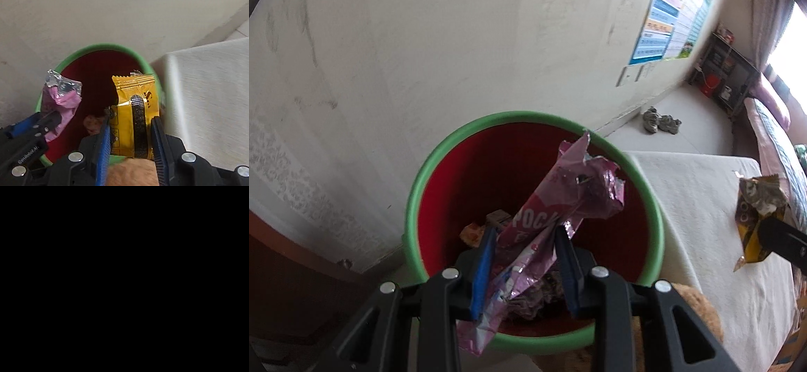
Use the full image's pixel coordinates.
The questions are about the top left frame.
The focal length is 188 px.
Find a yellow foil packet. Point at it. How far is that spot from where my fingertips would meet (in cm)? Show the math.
Where the fingertips would meet: pixel (130, 128), depth ≈ 12.9 cm
Yellow foil packet: pixel (134, 112), depth ≈ 11.5 cm
Forward = object depth - fingertip depth = 11.5 - 12.9 = -1.4 cm
Right of the fingertips ≈ 0.2 cm
Down from the fingertips ≈ -1.4 cm
Straight-line distance = √(forward² + right² + down²) = √((-1.4)² + 0.2² + (-1.4)²) = 2.0 cm
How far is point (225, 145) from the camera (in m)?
0.204
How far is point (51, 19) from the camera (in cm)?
41.3
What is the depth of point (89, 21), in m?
0.469
